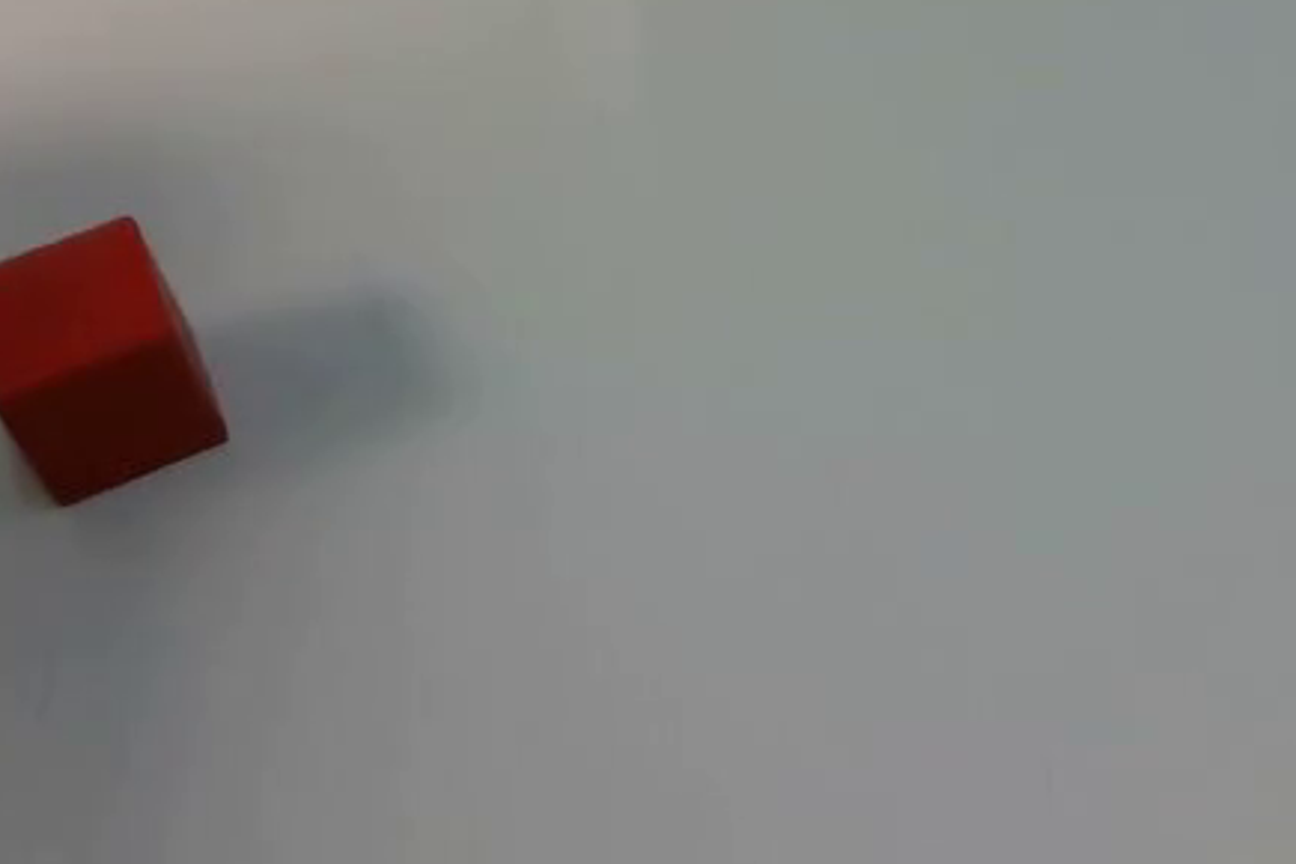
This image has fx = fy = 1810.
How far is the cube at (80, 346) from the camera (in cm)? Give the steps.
Actual size ≈ 6.9 cm
Endpoints: (40, 247), (135, 479)
Size in the image = √((135 − 40)² + (479 − 247)²) = 251 px
Depth = focal length × actual size ÷ size in the image = 1810 × 6.9 ÷ 251 = 49.8 cm
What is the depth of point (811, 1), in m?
0.629
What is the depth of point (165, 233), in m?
0.579
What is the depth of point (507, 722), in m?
0.453
